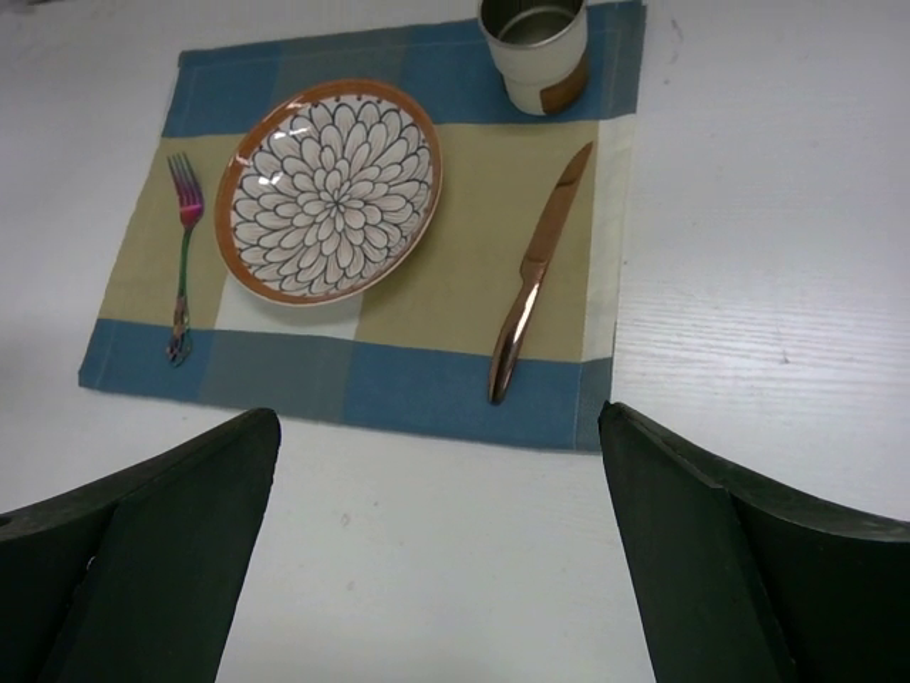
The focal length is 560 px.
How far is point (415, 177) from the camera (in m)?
0.458
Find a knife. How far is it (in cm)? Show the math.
Pixel: (548, 231)
Edge pixels: (488, 397), (574, 156)
Span in pixels = √((574 - 488)² + (397 - 156)²) = 256 px
Real span ≈ 19.9 cm
Depth = focal length × real span / span in pixels = 560 × 19.9 / 256 = 43.5 cm
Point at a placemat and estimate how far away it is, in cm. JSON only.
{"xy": [393, 359], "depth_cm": 43.2}
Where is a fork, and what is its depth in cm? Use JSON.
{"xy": [188, 188], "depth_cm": 53.8}
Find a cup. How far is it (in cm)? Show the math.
Pixel: (548, 64)
Edge pixels: (492, 57), (586, 57)
Span in pixels = 586 - 492 = 94 px
Real span ≈ 7.0 cm
Depth = focal length × real span / span in pixels = 560 × 7.0 / 94 = 41.7 cm
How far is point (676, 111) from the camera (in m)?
0.424
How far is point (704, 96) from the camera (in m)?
0.422
